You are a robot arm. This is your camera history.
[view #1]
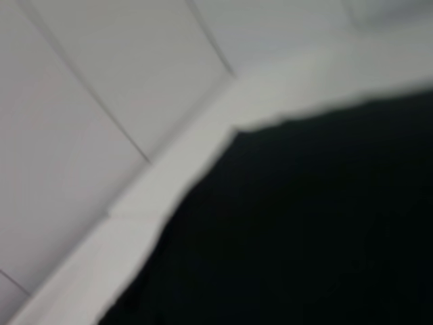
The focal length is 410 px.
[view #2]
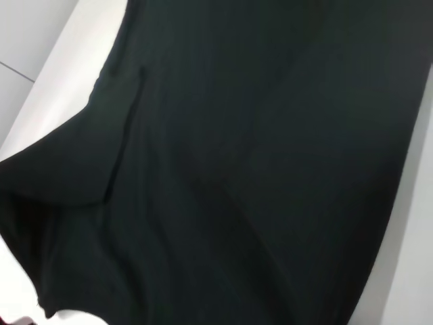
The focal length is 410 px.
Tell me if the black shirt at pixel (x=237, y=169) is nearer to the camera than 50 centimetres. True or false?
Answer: True.
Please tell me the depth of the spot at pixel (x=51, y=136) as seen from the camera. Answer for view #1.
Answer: 88.1 centimetres.
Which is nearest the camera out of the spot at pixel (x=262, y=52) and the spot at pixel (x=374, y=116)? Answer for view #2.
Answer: The spot at pixel (x=374, y=116).
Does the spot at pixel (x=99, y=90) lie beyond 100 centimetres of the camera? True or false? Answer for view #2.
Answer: False.
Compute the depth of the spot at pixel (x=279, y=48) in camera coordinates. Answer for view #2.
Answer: 36.2 centimetres.
